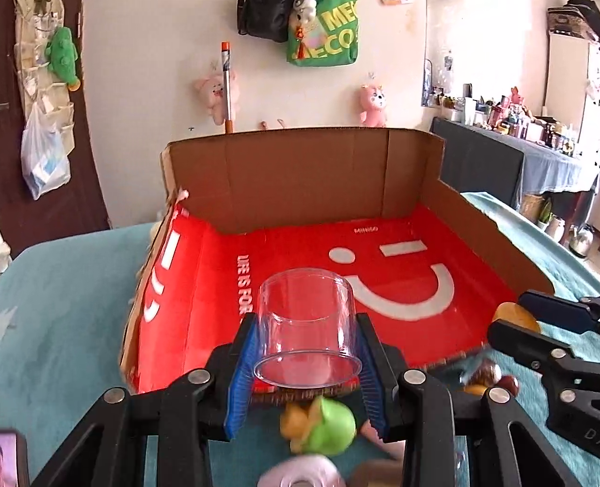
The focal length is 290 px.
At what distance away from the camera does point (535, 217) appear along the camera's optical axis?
1.667 m

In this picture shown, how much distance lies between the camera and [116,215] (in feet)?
4.423

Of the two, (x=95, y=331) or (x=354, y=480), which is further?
(x=95, y=331)

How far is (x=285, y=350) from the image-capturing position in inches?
3.60

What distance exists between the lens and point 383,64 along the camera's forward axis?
1.250 meters

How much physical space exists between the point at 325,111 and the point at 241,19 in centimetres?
61.9

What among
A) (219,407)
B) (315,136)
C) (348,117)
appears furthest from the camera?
(348,117)

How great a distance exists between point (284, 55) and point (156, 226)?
1.109 meters

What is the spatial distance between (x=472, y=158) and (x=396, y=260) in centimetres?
122.1

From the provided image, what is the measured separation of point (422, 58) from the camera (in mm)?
1261

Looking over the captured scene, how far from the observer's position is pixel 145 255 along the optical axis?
35.6 centimetres

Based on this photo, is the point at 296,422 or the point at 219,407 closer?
the point at 219,407

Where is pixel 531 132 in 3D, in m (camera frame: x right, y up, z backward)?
(1.489, 0.725, -1.323)

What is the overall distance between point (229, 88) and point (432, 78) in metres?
1.128

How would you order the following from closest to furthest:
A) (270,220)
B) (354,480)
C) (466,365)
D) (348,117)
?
1. (354,480)
2. (466,365)
3. (270,220)
4. (348,117)

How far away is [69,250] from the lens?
1.205ft

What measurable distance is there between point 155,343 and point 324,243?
24.0 centimetres

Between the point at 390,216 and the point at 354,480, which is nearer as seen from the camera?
the point at 354,480

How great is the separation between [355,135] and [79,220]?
1201mm

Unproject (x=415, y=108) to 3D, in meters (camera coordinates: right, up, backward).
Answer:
(0.650, 0.766, -1.423)

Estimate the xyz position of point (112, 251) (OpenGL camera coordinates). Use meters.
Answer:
(-0.276, -0.011, -0.362)

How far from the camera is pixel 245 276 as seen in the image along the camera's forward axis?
31.9cm

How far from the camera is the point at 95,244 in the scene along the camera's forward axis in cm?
38.1
